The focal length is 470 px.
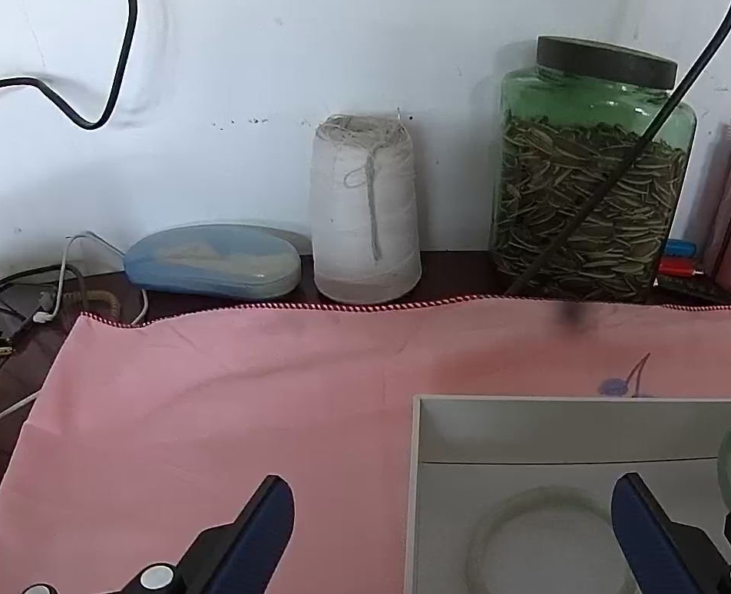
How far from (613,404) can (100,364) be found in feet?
0.90

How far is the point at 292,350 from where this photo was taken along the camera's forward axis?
252 mm

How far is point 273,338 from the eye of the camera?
0.26 metres

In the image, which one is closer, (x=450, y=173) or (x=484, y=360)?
(x=484, y=360)

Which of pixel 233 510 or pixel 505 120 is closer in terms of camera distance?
pixel 233 510

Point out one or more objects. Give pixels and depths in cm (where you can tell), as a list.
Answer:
- pale whitish bangle (479, 562)
- white thread spool (364, 217)
- blue case (214, 271): 33.3 cm
- open white box (606, 405): 17.0 cm

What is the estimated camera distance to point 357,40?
0.921ft

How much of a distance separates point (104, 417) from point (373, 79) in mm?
266

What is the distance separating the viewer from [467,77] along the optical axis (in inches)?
11.35

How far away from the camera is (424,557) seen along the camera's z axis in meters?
0.17

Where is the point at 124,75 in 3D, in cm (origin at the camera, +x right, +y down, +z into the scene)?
(-18.8, -16.9, 29.7)

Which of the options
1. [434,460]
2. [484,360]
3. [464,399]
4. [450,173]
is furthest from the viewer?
[450,173]

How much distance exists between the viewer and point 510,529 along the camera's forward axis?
172 millimetres

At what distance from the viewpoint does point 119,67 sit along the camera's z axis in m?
0.24

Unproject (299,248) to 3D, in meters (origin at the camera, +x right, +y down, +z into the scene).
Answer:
(-0.053, -0.039, 0.373)

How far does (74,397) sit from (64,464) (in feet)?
0.14

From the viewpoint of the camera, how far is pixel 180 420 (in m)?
0.24

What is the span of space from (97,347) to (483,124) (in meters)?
0.29
